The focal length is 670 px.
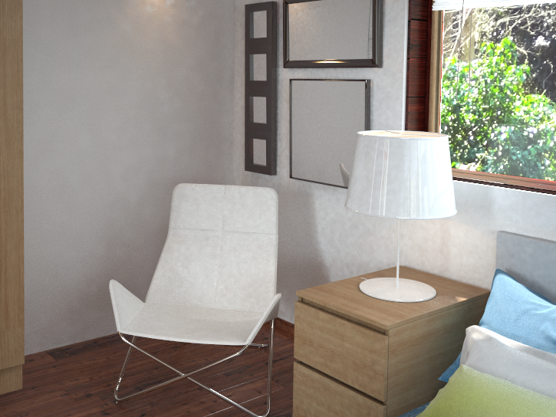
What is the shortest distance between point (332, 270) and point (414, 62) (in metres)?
1.07

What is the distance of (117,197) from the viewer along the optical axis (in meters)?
3.34

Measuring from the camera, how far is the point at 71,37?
3.03 meters

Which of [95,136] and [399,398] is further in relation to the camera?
[95,136]

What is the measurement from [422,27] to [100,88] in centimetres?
154

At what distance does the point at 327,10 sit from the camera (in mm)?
3060

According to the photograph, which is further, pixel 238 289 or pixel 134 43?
pixel 134 43

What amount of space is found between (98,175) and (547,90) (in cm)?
203

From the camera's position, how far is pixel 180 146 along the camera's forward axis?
3.53 m

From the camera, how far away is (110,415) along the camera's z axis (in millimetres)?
2662

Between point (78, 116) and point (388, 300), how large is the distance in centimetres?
167

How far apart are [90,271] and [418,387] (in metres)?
1.69

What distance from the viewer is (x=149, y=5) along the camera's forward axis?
129 inches

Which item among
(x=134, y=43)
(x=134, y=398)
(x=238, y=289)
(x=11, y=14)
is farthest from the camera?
(x=134, y=43)

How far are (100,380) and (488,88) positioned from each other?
2029mm

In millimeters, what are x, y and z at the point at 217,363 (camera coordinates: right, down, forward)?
(-226, 565, 2551)

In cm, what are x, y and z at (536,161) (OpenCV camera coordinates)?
(98, -18, 260)

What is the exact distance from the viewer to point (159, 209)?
138 inches

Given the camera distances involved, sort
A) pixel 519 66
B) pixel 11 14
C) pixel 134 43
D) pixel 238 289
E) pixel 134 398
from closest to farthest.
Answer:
pixel 11 14, pixel 519 66, pixel 134 398, pixel 238 289, pixel 134 43

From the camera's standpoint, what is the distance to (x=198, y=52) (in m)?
3.51

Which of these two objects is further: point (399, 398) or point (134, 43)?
point (134, 43)

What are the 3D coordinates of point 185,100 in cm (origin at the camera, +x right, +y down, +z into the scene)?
(-49, -57, 351)

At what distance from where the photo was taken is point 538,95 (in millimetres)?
2553
